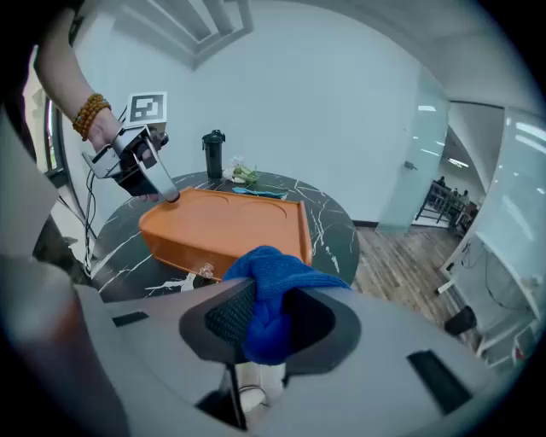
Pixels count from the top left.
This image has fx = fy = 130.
**I'd like the distance from the camera to the cloth at (269, 300). Answer in a sentence.**
Looking through the camera, the cloth at (269, 300) is about 94 mm away.

**How far is the box at (230, 222) from the surface at (281, 166)? Answer in a sentence.**
Measured point to point, the box at (230, 222) and the surface at (281, 166) are 1157 mm apart.

**What's the z-distance of the surface at (246, 296) from the camera? Answer in a sentence.**
The surface at (246, 296) lies at roughly 85 mm from the camera.

**How far into the scene is the box at (230, 222), counting from the camera? Answer in a sentence.**
In camera coordinates, the box at (230, 222) has a depth of 171 mm.

**Let me check the distance from the cloth at (269, 300) to the surface at (229, 293). Answer in a sentence.**
In the real scene, the cloth at (269, 300) and the surface at (229, 293) are separated by 37 mm, point to point.

**What depth would a depth sensor at the camera report for the surface at (177, 157)? Answer in a sentence.**
From where the picture was taken, the surface at (177, 157) is about 1111 mm away.

**How much more depth does the surface at (168, 130) have than the surface at (202, 294)? Answer in a sentence.**
With the surface at (202, 294) set to zero depth, the surface at (168, 130) sits at 874 mm.

**Along the viewing direction, how far away is the surface at (261, 271)? Answer in a sentence.**
Looking through the camera, the surface at (261, 271) is about 100 mm away.

